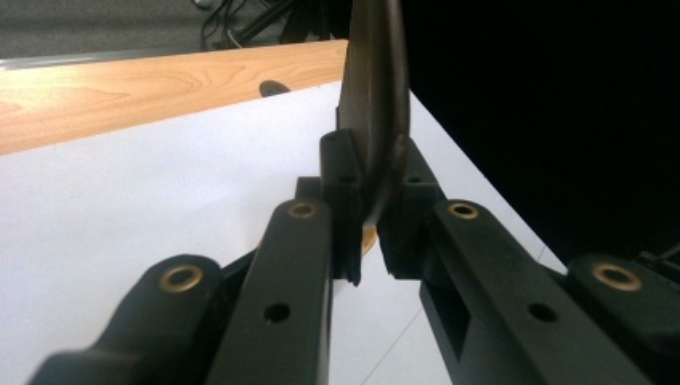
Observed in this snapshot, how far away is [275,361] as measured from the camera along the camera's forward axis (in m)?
0.047

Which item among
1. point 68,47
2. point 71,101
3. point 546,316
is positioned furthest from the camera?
point 68,47

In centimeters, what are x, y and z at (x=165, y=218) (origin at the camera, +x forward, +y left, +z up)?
(28.3, 14.2, -2.1)

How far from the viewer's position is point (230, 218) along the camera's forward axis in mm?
311

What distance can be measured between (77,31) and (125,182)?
1.157 m

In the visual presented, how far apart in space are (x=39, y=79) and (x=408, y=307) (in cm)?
40.8

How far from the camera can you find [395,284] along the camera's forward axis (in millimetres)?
366

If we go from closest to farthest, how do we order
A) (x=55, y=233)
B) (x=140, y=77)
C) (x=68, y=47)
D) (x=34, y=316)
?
(x=34, y=316)
(x=55, y=233)
(x=140, y=77)
(x=68, y=47)

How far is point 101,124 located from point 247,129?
0.133 m

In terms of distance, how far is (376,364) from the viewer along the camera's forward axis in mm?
307

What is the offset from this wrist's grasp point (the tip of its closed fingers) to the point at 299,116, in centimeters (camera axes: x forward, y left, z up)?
(32.0, 5.5, 8.9)

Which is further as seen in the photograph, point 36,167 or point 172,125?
point 172,125

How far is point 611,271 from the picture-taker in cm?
6.5

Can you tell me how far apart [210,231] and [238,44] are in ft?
4.344

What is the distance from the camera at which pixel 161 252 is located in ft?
0.877

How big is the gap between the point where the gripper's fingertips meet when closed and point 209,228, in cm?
22.5

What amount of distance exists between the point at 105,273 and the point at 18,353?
0.059 meters

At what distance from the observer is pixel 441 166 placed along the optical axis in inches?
20.74

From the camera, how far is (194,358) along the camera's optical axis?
52 mm

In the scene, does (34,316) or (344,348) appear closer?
(34,316)

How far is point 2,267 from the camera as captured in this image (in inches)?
8.52

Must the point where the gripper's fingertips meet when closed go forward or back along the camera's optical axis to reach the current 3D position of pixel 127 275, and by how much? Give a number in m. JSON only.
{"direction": "forward", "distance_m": 0.140}

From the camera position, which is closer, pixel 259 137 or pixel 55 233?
pixel 55 233

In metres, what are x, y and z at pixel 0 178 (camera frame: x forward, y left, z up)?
(0.241, 0.236, 0.010)

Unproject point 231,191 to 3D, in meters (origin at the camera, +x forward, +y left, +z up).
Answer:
(0.327, 0.102, 0.001)

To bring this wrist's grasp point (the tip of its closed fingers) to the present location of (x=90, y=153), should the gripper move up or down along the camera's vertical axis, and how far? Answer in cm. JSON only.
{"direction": "up", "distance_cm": 2.7}

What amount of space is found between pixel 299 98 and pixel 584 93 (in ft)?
2.679
